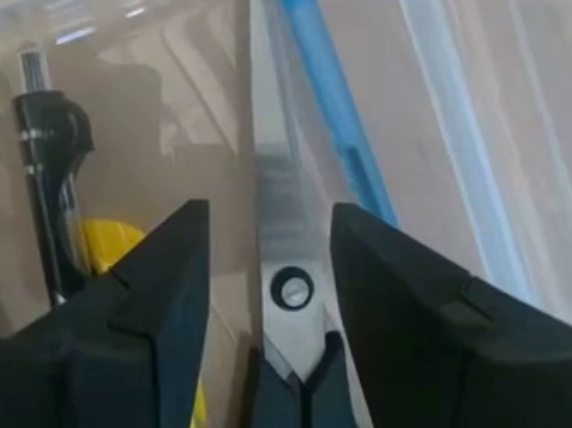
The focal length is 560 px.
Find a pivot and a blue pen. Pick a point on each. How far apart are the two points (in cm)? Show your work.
Pivot: pixel (290, 288), depth: about 14.1 cm
Blue pen: pixel (333, 96), depth: about 14.3 cm
Gap in the image plane: about 5.0 cm
Depth gap = 14.3 - 14.1 = 0.2 cm
Total distance = sqrt(gap in the image plane^2 + depth gap^2) = sqrt(5.0^2 + 0.2^2) = 5.0 cm
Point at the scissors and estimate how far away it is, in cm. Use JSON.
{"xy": [276, 201], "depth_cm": 14.0}
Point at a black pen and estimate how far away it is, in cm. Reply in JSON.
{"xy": [47, 184], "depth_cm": 12.3}
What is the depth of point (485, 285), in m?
0.073
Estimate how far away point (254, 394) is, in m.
0.138
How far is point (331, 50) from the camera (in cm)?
14.2
